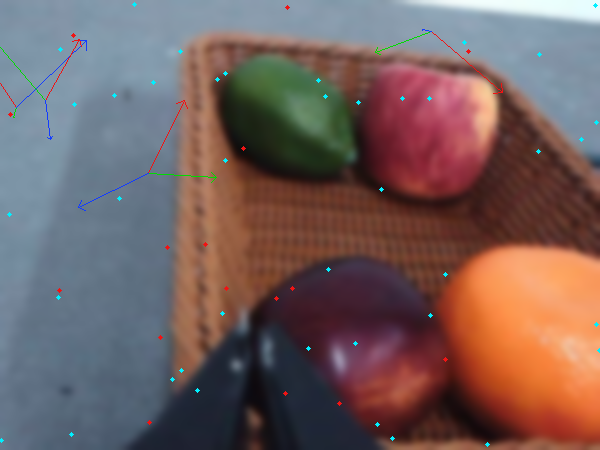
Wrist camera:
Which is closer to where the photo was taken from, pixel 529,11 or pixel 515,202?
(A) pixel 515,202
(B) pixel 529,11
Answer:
A
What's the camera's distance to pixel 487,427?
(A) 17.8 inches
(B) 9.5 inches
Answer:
B
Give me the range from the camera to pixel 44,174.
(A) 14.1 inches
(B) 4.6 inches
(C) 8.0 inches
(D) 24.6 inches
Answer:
A
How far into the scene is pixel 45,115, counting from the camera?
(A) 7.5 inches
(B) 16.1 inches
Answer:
B
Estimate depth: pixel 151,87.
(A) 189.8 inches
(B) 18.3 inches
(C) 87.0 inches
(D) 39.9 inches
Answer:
B
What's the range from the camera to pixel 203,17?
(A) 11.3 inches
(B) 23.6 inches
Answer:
B
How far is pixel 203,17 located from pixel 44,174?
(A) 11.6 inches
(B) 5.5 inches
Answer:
A
